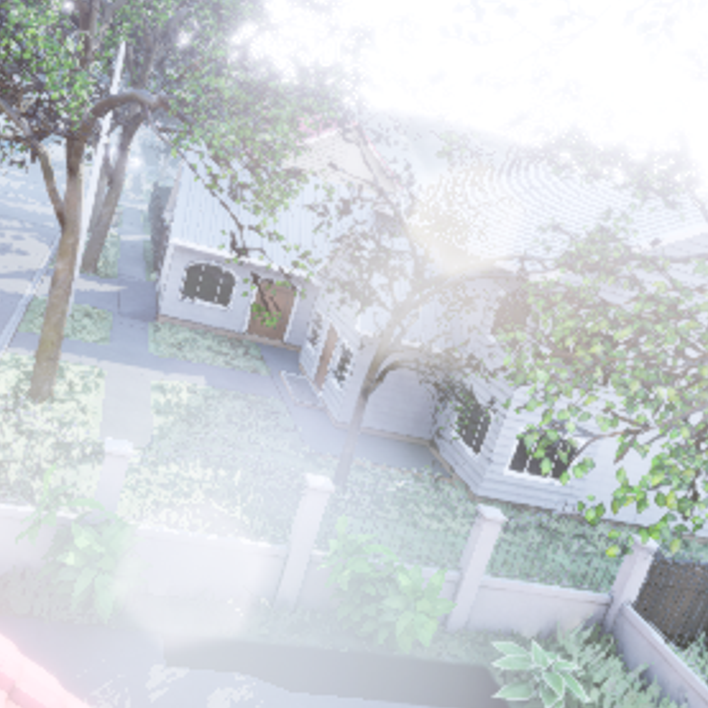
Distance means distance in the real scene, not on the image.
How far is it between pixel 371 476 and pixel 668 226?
32.6 feet

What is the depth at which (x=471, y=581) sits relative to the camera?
582 inches

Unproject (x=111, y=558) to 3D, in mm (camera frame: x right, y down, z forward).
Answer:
(-3321, 2806, 11087)

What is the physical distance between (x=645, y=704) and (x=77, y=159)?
15.7m

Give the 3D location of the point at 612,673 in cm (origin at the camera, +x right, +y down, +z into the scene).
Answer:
(461, 573, 1455)

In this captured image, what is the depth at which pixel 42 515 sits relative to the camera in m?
12.5

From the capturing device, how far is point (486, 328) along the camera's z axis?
2289 cm

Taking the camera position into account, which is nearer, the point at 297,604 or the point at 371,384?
the point at 297,604

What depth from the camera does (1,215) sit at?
42.0 m

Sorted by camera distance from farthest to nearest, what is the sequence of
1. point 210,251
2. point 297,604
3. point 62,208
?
point 210,251 > point 62,208 > point 297,604

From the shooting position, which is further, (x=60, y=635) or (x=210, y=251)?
(x=210, y=251)

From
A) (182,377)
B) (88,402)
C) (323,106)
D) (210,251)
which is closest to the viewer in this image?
(323,106)

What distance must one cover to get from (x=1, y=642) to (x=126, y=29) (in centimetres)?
1841

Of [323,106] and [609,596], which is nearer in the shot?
[323,106]

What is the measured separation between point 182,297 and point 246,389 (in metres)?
6.52

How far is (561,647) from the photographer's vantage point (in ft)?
51.0

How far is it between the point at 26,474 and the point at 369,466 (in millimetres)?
8831

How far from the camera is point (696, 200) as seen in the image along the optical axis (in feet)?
46.6

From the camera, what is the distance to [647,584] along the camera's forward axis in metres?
16.0

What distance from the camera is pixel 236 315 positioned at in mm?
30721

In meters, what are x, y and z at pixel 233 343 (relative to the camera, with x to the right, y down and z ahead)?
(-4.44, -0.34, 30.12)

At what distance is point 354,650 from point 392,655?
70 centimetres

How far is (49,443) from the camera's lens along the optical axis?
1761 centimetres
